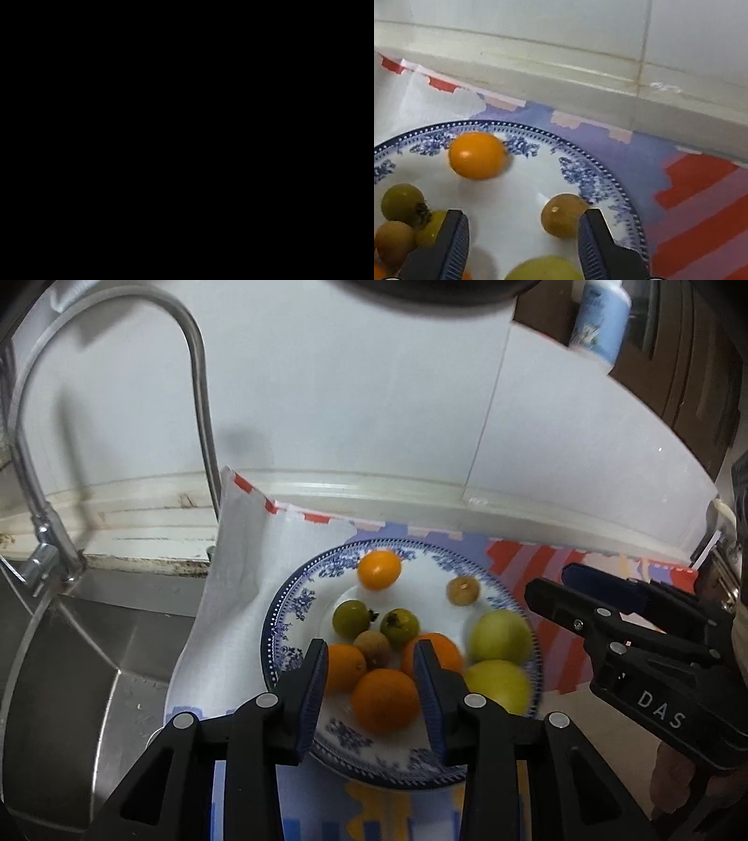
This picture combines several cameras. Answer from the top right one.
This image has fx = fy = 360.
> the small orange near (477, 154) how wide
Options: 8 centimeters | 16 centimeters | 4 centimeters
4 centimeters
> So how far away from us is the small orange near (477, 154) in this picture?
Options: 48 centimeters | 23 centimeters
23 centimeters
